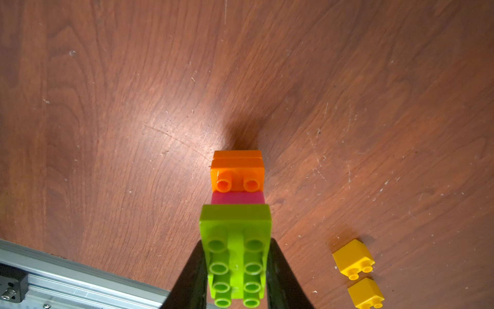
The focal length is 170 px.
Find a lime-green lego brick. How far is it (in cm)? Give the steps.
Pixel: (234, 226)
Endpoints: (205, 255), (267, 255)
Apparent span = 267 - 205 = 62 px
Actual span: about 2.9 cm
Distance from the camera = focal length * actual span / apparent span = 170 * 2.9 / 62 = 8.0 cm
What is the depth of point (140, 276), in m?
0.23
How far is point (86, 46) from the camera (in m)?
0.11
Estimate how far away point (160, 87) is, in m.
0.12
